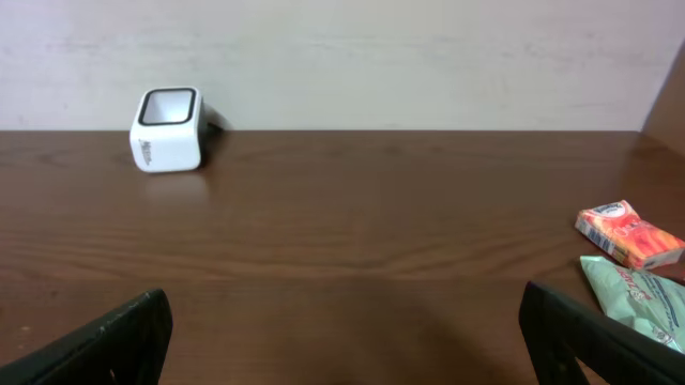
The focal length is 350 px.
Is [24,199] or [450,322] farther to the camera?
[24,199]

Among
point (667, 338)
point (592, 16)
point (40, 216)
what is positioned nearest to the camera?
point (667, 338)

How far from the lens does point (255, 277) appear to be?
12.85 inches

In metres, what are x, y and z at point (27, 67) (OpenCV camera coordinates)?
(-0.510, -0.202, 0.563)

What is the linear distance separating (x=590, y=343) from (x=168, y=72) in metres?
0.64

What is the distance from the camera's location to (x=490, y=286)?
0.32m

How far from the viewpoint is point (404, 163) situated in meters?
0.51

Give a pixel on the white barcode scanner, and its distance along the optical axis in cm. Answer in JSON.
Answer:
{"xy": [167, 131], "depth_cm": 46.3}

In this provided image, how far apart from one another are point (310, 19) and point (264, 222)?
32.3cm

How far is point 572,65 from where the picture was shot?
553 mm

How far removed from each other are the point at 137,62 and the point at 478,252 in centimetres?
57.8

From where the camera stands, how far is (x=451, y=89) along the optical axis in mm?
574

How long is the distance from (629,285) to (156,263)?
1.372ft

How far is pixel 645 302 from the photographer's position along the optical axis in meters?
0.26

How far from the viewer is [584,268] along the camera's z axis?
12.44 inches

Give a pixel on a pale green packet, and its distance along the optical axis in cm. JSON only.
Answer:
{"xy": [642, 294], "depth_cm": 26.7}

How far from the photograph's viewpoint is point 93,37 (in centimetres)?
53.8

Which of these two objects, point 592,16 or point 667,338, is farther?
point 592,16

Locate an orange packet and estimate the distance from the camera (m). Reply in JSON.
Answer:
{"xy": [628, 232], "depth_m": 0.334}

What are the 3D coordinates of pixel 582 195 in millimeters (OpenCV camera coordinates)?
(313, 5, 442)
